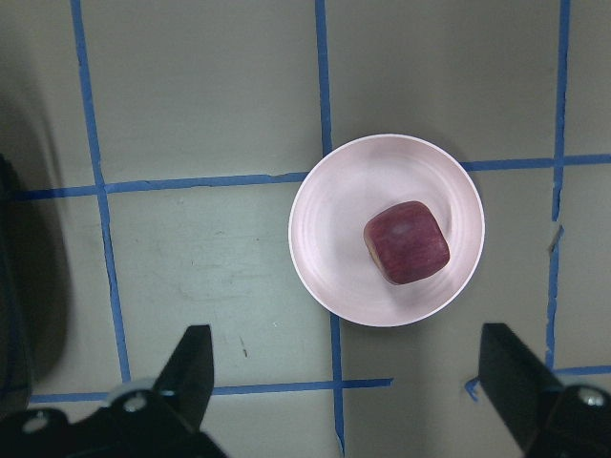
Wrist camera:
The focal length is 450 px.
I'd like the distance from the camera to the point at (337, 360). 19.7 inches
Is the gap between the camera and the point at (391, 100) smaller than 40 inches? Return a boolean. True
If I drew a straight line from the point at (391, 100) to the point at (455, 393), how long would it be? 13.1 inches
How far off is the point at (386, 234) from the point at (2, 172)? 15.3 inches
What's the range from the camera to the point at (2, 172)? 17.8 inches
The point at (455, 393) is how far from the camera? 20.0 inches
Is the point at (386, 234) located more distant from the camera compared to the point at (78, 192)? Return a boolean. False
